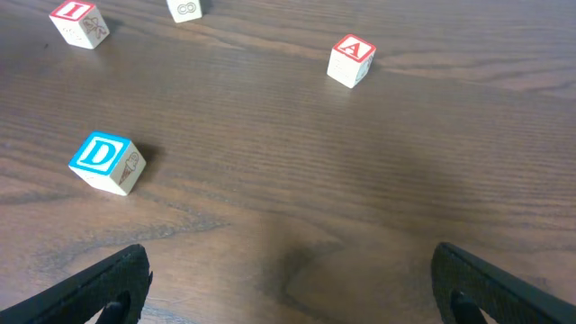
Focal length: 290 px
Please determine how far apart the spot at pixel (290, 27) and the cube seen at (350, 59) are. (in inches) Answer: 4.0 in
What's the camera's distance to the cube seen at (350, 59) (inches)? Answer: 10.0 in
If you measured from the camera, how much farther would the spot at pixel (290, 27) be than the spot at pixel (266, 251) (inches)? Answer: 4.9 in
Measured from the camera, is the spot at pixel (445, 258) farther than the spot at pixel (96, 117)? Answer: no
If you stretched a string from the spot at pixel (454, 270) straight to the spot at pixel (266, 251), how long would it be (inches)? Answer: 5.2 in
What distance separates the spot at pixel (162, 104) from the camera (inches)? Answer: 10.0 in
